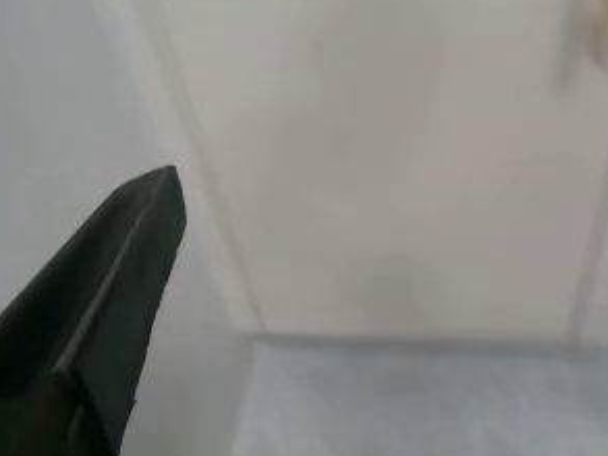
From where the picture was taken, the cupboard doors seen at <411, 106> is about 59.6 cm away.
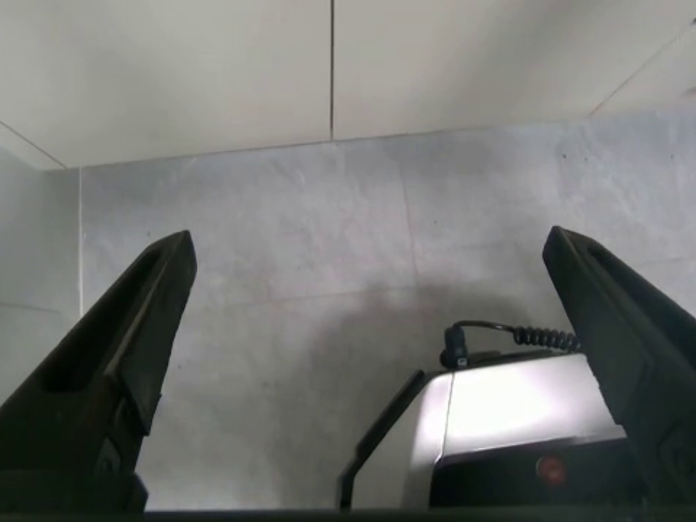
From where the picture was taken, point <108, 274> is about 77.9 cm away.
